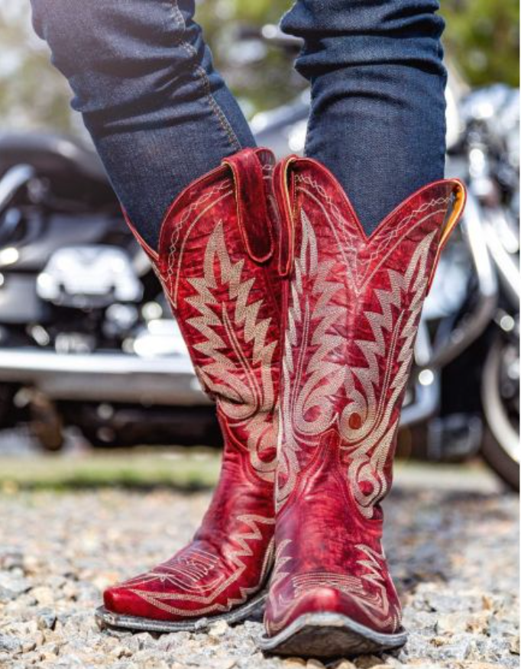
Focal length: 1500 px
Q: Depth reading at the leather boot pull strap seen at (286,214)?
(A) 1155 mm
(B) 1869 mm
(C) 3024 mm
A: (A) 1155 mm
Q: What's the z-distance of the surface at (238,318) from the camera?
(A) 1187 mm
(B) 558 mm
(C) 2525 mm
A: (A) 1187 mm
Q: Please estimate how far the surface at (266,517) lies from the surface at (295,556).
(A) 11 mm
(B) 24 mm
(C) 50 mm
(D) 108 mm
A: (D) 108 mm
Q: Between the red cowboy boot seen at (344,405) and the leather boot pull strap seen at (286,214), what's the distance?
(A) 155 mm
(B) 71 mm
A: (A) 155 mm
